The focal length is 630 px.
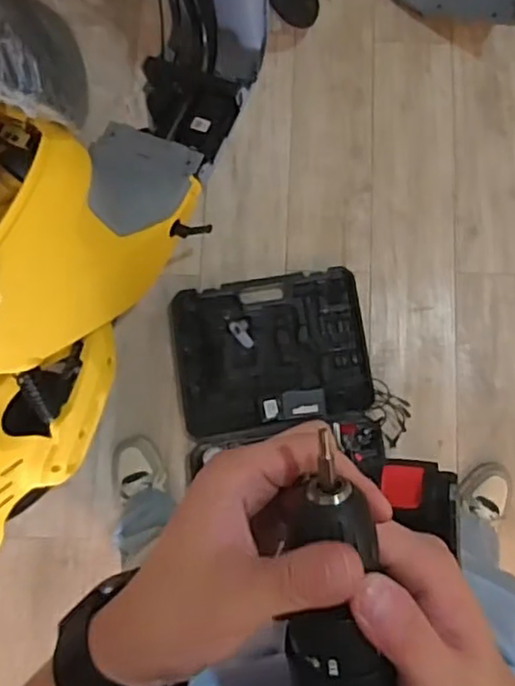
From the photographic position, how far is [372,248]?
145.2 cm

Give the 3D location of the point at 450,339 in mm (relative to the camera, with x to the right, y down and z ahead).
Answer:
(449, -11, 1434)

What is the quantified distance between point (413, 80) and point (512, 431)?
0.861 meters

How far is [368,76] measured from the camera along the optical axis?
4.815 ft

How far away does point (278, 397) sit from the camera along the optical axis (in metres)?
1.400

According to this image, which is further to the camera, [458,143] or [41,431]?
[458,143]

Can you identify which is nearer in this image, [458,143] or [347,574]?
[347,574]

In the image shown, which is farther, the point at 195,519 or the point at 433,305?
the point at 433,305

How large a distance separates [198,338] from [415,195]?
1.991 feet

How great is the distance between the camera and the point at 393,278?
57.01 inches

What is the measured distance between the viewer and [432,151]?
143.0 centimetres

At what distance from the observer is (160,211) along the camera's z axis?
1184mm

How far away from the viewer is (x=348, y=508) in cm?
26.8

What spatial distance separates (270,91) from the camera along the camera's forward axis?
4.864ft

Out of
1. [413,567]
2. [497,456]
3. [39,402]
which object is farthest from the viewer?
[497,456]

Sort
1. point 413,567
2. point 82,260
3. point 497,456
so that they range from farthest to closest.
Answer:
point 497,456, point 82,260, point 413,567

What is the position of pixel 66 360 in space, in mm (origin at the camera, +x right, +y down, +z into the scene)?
(-350, 25, 1221)

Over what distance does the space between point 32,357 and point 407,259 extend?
853mm

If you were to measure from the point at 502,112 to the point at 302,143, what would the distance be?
1.604 ft

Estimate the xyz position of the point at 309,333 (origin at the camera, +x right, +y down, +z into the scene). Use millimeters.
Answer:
(122, -26, 1432)

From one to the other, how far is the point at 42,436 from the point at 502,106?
4.051 feet

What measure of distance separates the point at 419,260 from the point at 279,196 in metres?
0.364

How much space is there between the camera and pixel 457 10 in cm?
138.2
